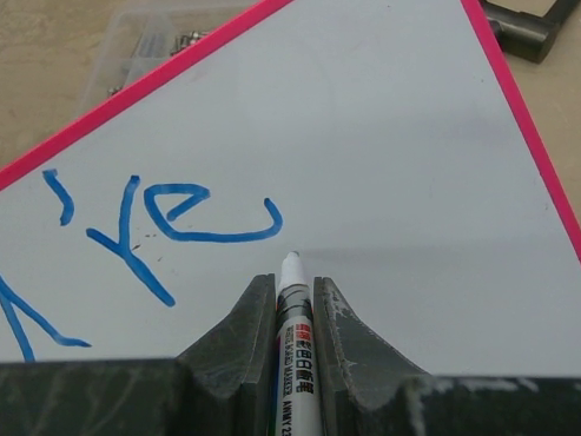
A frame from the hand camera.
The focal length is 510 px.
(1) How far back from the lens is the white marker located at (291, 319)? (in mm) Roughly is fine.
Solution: 120 mm
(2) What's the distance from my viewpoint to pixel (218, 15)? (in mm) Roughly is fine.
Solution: 480 mm
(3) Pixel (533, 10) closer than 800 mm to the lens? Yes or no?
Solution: yes
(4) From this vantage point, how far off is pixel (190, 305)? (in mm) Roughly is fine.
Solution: 185 mm
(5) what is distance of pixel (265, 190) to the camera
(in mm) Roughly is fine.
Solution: 180 mm
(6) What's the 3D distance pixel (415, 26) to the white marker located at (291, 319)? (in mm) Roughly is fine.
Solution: 116 mm
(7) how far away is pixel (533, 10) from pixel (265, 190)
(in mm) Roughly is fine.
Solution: 336 mm
